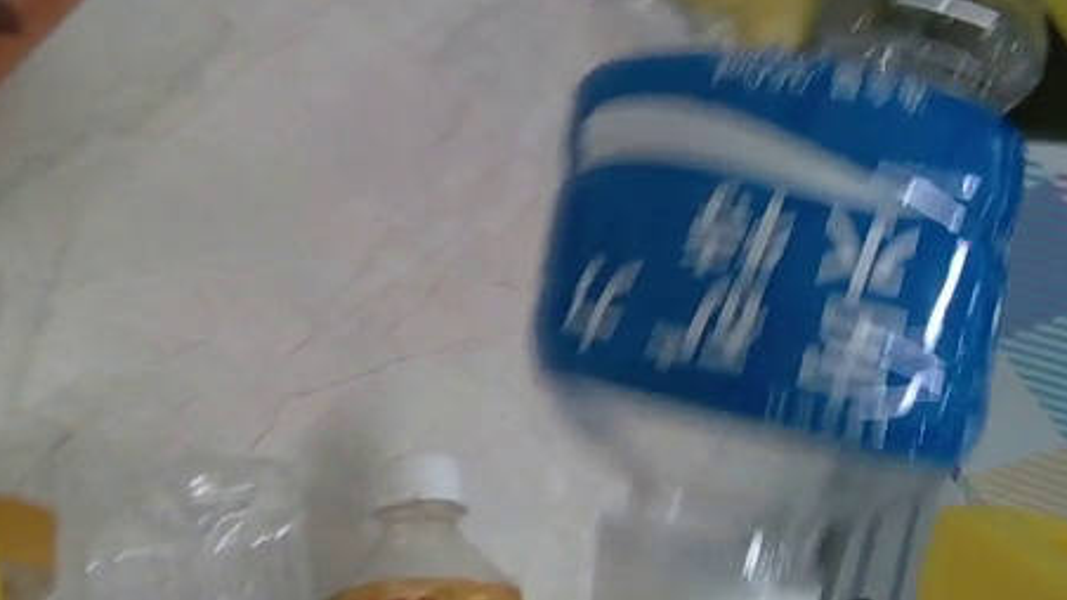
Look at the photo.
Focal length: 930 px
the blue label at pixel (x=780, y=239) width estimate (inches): 2
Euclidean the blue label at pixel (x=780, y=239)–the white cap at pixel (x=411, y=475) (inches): 9
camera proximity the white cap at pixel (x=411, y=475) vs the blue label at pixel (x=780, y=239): blue label
